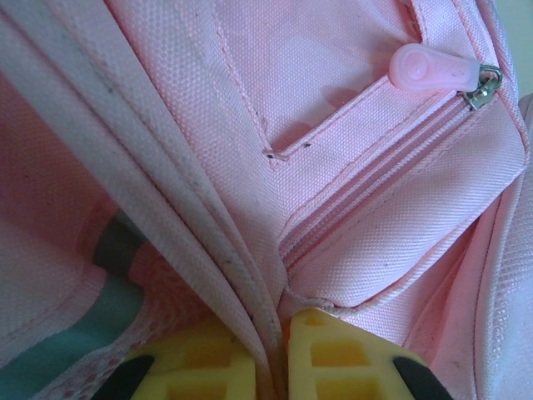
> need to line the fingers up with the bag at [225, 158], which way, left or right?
Left, I think.
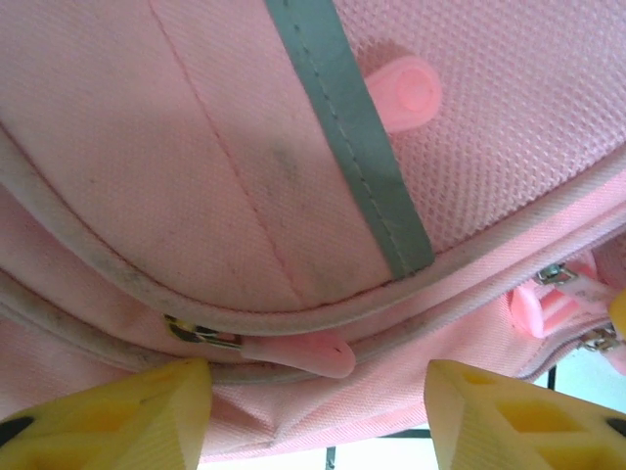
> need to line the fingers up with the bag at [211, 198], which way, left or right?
Left, I think.
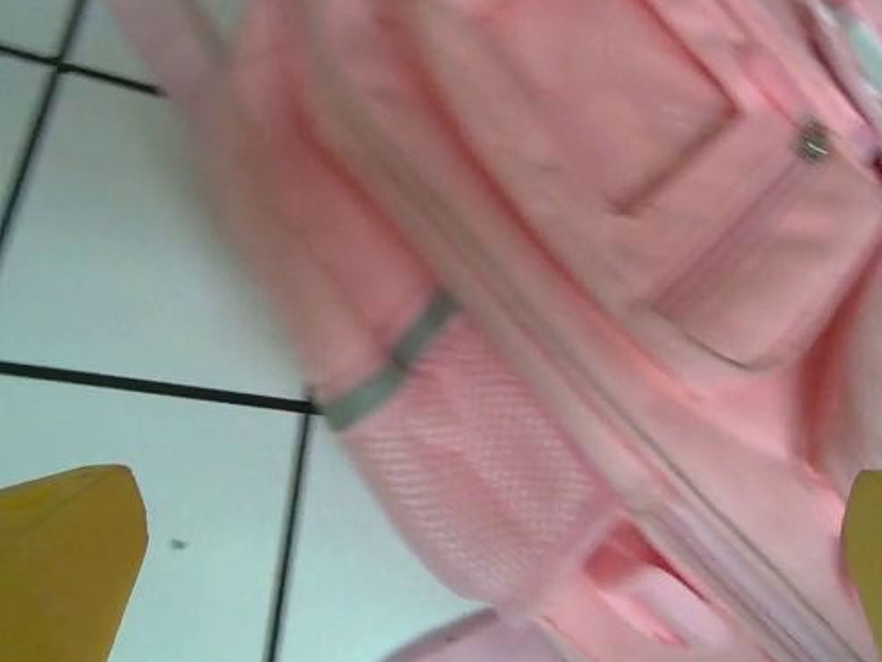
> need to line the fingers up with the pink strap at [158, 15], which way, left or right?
Left, I think.
